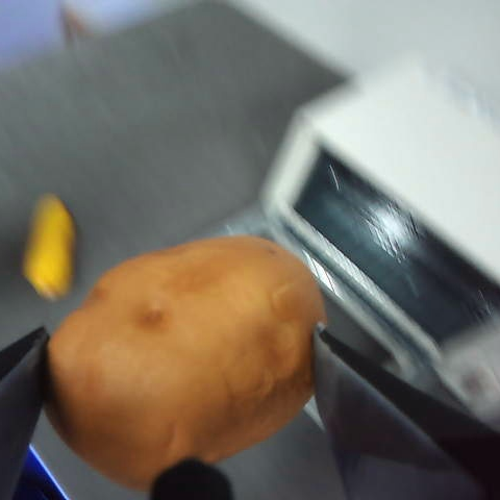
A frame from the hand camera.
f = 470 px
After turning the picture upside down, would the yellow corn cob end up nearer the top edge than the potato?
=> No.
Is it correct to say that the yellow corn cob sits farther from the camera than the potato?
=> Yes.
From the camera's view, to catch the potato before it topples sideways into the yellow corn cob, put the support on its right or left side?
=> Left.
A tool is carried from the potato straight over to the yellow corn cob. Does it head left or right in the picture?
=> Left.
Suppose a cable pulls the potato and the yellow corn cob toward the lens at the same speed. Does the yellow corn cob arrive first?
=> No.
